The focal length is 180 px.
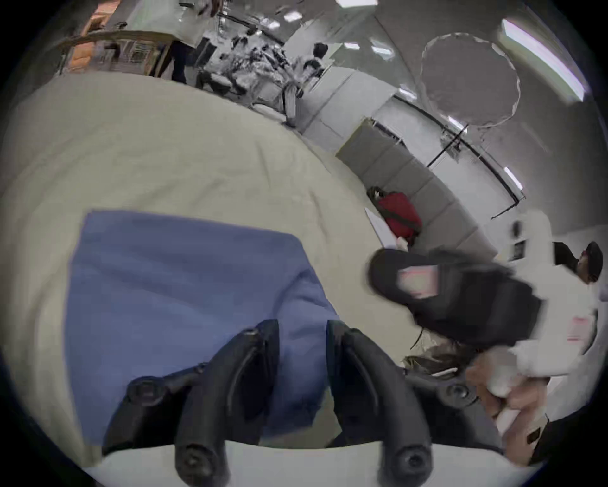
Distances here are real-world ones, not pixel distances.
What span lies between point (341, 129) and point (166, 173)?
116.59 inches

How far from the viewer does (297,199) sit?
0.363 metres

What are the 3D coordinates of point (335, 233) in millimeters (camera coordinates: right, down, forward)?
(65, -23, 374)

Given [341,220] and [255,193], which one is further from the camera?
[341,220]

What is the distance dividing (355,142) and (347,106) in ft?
6.705

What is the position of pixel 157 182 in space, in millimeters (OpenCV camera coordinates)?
(-178, -74, 162)

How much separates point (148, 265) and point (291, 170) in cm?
41.2

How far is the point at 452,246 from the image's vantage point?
2.047 ft

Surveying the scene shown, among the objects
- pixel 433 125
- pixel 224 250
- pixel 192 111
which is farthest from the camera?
pixel 433 125

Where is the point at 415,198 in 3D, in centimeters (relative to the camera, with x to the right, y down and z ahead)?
(55.1, -22.9, 76.4)

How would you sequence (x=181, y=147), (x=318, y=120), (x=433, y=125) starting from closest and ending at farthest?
(x=181, y=147), (x=318, y=120), (x=433, y=125)

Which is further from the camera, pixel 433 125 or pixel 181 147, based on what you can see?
pixel 433 125

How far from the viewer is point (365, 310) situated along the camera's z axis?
0.892 feet

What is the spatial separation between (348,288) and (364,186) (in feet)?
2.797

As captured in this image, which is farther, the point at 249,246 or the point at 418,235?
the point at 418,235

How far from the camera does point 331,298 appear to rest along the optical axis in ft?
0.785

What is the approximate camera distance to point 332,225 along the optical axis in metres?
0.393

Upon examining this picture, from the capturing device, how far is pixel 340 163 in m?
1.054

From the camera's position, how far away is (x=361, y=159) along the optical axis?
3.320 ft

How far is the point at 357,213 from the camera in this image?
1.913ft

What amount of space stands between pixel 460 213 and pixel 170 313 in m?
0.977

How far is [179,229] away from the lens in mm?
151

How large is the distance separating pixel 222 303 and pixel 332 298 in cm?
14.9
